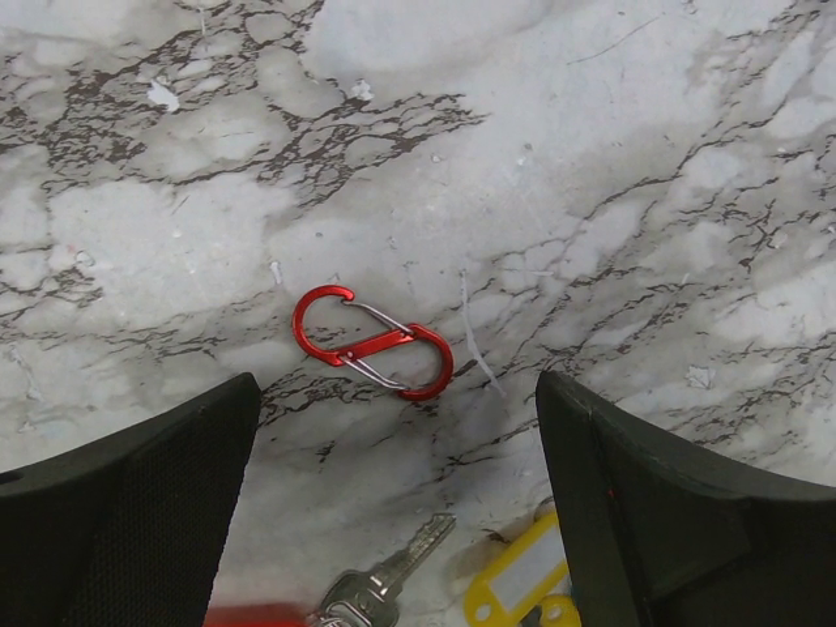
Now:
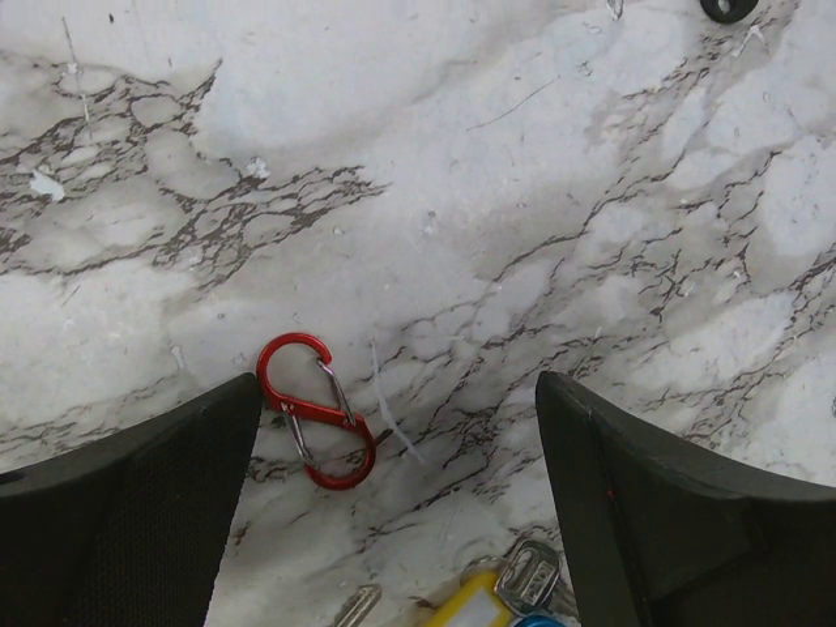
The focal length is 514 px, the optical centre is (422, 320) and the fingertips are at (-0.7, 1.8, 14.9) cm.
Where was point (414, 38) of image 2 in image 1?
out of view
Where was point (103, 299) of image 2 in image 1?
[209, 211]
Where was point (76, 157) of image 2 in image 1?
[191, 69]
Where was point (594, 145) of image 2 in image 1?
[694, 87]
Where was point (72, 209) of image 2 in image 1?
[185, 121]
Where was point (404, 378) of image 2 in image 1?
[491, 310]
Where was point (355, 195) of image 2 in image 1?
[455, 123]
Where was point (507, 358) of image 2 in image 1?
[593, 298]
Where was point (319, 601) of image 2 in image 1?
[395, 525]
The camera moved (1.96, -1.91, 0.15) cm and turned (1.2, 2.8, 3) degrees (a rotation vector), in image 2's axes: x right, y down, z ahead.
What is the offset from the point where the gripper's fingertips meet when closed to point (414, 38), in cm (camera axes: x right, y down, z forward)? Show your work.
Same point in image 1: out of view, so can't triangulate
Estimated depth ≈ 15.8 cm
Right of the camera = (x - centre x) · depth / focal length = (414 - 422) · 15.8 / 514 = -0.2 cm
Down from the camera = (y - centre y) · depth / focal length = (38 - 320) · 15.8 / 514 = -8.7 cm
From the fingertips = (right, down, depth) - fingertips = (-0.2, -8.7, 15.8) - (-0.7, 1.8, 14.9) = (0.5, -10.5, 0.9) cm
Is that point where the fingertips would close? no
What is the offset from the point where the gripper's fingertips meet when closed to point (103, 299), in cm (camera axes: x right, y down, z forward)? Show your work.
Same point in image 1: (209, 211)
Lens distortion: small
Without the rotation = (209, 211) rotated by (-1.2, -2.8, -3) degrees = (175, 232)
Disparity in x = 175 - 103 = 72 px
Pixels from centre = 175 - 422 = -247 px
Depth = (focal length · move right - pixels from centre · move ahead) / disparity = (514 · 1.96 - (-247) · 0.15) / 72 = (1007.44 - (-37.05)) / 72 = 1044.49 / 72 = 14.5 cm
Right of the camera = (x - centre x) · depth / focal length = (103 - 422) · 14.5 / 514 = -9.0 cm
Down from the camera = (y - centre y) · depth / focal length = (299 - 320) · 14.5 / 514 = -0.6 cm
From the fingertips = (right, down, depth) - fingertips = (-9.0, -0.6, 14.5) - (-0.7, 1.8, 14.9) = (-8.3, -2.4, -0.4) cm
Is that point where the fingertips would close? no
